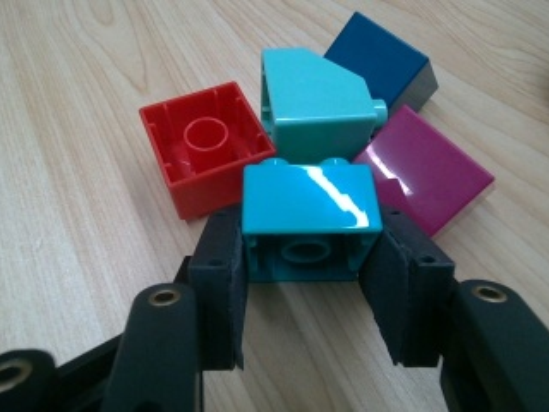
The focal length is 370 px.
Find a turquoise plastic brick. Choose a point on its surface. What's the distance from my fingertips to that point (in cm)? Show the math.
Where the fingertips would meet: at (303, 234), depth ~ 11.2 cm
Turquoise plastic brick: at (311, 215), depth ~ 7.3 cm
Ahead = object depth - fingertip depth = 7.3 - 11.2 = -3.9 cm
Right of the fingertips ~ -0.2 cm
Down from the fingertips ~ -0.7 cm
Distance = sqrt(ahead**2 + right**2 + down**2) = sqrt((-3.9)**2 + (-0.2)**2 + (-0.7)**2) = 4.0 cm
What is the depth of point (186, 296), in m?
0.066
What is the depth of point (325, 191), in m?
0.075
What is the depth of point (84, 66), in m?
0.153
